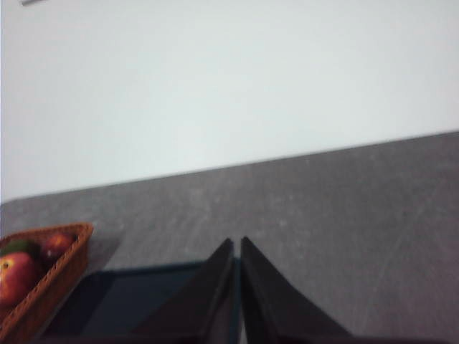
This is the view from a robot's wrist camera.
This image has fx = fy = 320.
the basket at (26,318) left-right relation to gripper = left
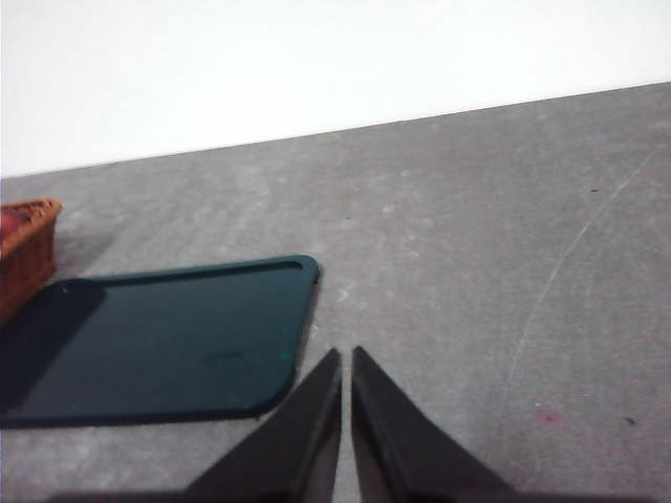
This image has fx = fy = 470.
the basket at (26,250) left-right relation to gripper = left
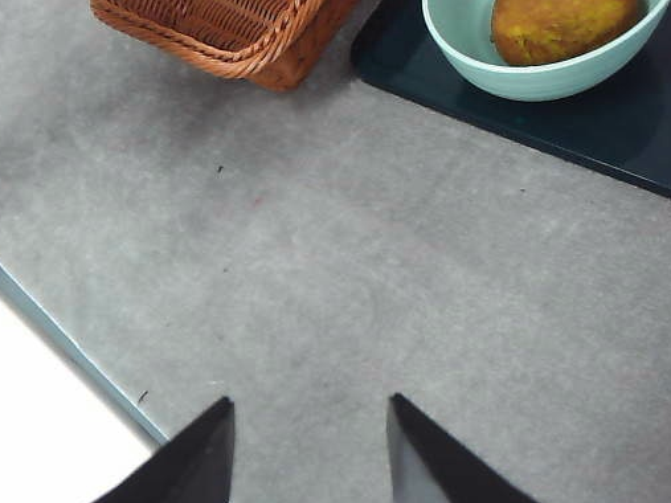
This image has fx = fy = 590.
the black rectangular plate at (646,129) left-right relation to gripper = right
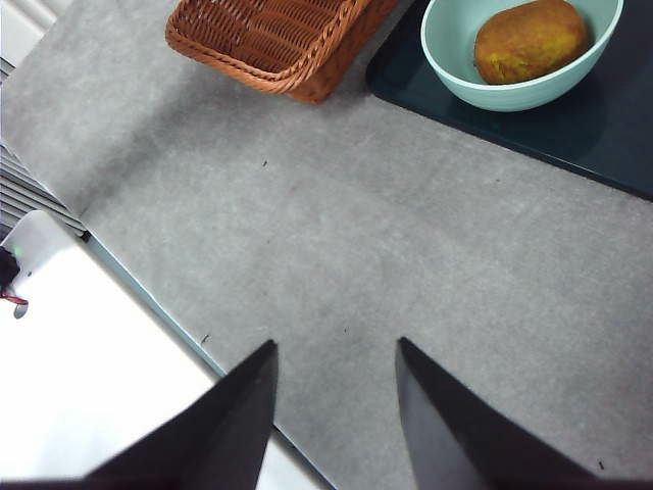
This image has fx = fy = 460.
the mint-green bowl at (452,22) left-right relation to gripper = right
